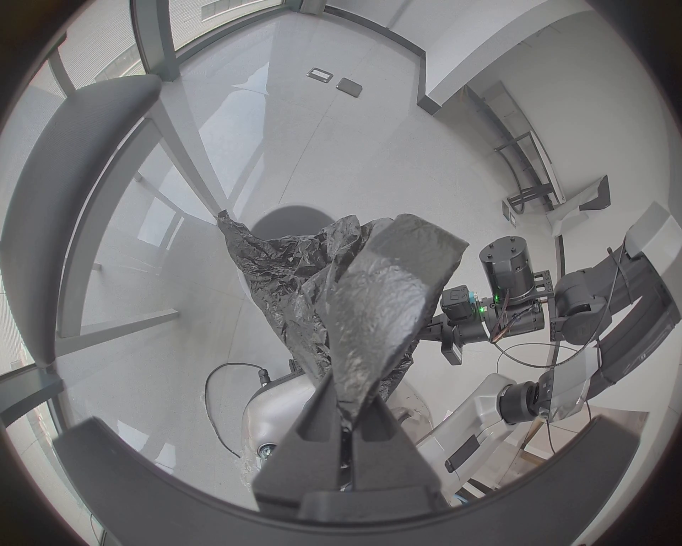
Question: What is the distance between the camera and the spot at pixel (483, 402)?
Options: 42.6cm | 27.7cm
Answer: 27.7cm

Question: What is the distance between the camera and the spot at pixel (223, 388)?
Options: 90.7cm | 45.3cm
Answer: 45.3cm

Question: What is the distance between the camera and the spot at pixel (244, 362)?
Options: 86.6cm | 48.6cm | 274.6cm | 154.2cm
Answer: 48.6cm

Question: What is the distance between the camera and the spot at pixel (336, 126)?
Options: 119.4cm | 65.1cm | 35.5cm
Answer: 65.1cm

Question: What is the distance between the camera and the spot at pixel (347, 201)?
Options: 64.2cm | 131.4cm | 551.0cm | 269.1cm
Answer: 64.2cm

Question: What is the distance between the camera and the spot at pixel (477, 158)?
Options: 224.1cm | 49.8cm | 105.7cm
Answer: 105.7cm

